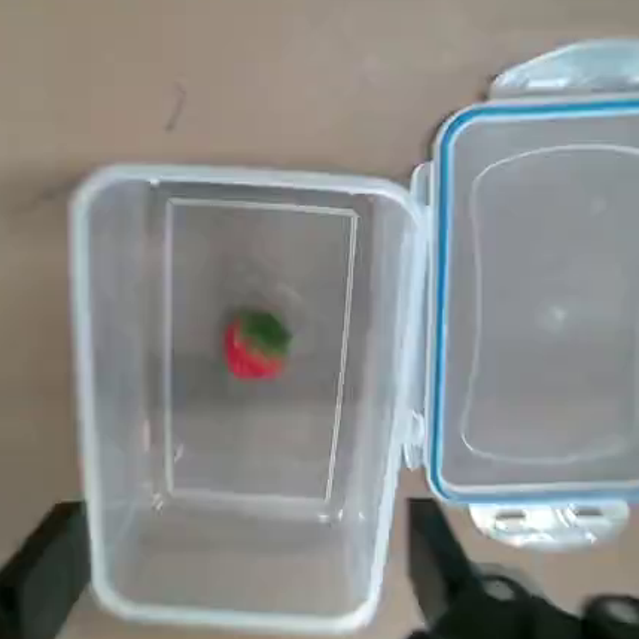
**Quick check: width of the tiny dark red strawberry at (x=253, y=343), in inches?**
Probably around 1.3 in.

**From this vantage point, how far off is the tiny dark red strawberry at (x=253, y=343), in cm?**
It's 27.9 cm away.

